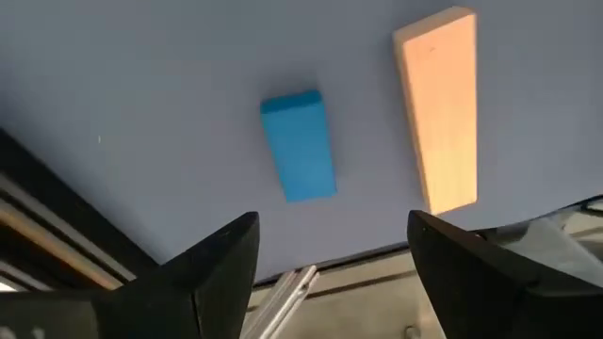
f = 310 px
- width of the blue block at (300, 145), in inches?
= 1.1
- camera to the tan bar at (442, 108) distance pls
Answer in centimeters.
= 14.0
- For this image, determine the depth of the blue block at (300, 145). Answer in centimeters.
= 14.6
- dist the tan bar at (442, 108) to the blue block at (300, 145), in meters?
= 0.068
